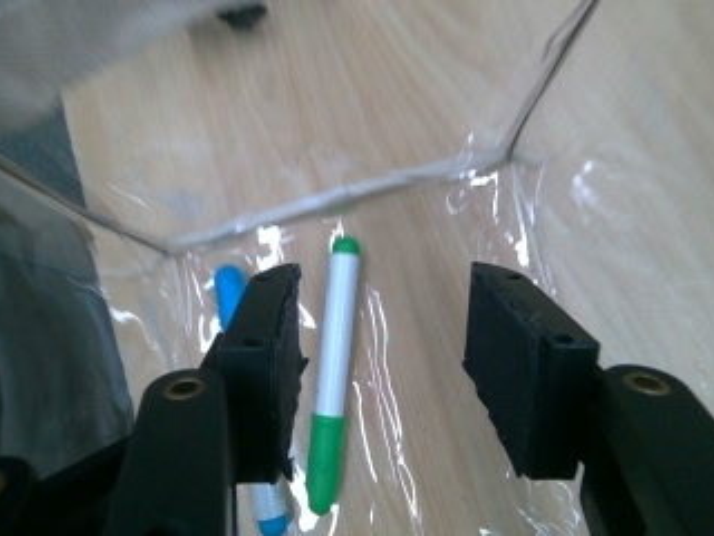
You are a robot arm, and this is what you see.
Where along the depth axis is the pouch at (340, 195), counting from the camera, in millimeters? 266 mm.
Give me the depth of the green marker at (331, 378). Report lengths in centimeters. 23.7 cm.
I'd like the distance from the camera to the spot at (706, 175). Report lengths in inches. 10.2 in.
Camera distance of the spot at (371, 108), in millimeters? 280 mm.
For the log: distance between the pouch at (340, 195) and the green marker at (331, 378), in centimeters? 9.8 cm.
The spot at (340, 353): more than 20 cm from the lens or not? Yes.
